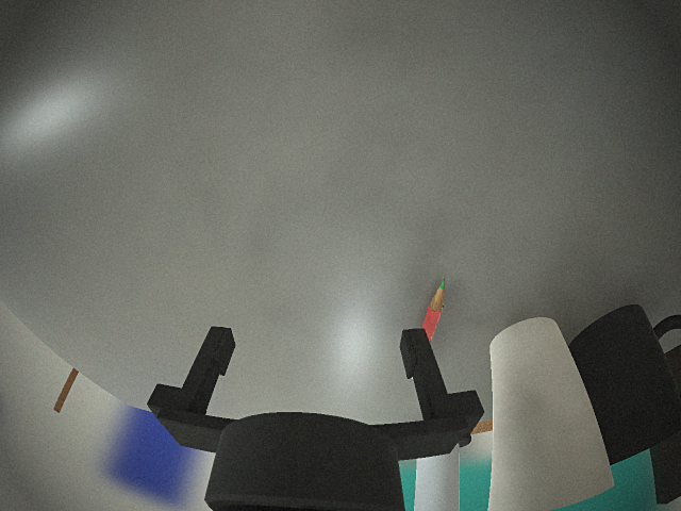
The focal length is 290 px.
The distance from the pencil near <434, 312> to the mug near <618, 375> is 5.3 inches.
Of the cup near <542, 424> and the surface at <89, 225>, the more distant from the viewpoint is the surface at <89, 225>.
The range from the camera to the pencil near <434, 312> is 5.2 inches.
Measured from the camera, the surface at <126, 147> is 3.8 inches away.
